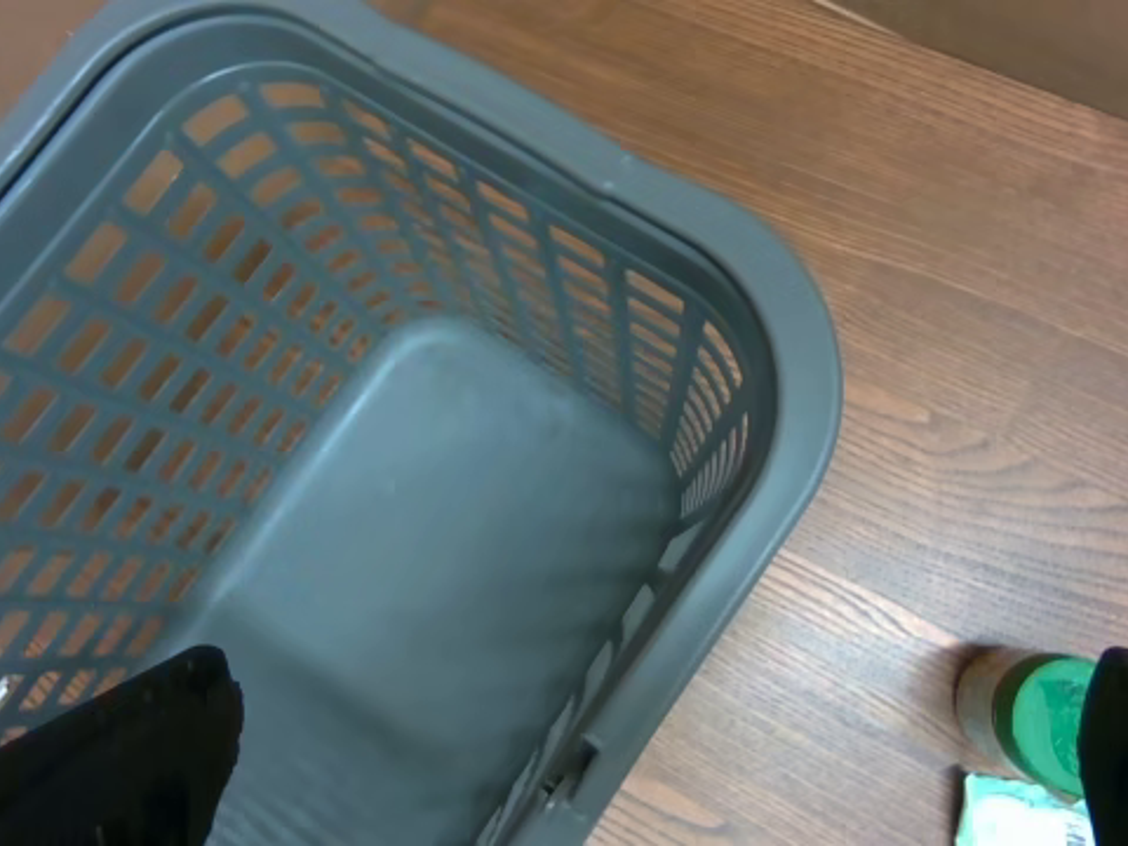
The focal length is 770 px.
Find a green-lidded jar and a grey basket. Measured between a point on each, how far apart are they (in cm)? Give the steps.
Green-lidded jar: pixel (1021, 694), depth ≈ 37.6 cm
Grey basket: pixel (356, 377), depth ≈ 50.3 cm
Difference in the image plane ≈ 40.8 cm
Depth difference = 50.3 − 37.6 = 12.7 cm
Distance = √(difference in the image plane² + depth difference²) = √(40.8² + 12.7²) = 42.7 cm
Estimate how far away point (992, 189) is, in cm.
53.0
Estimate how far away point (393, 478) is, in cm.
49.5
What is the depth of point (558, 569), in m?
0.472
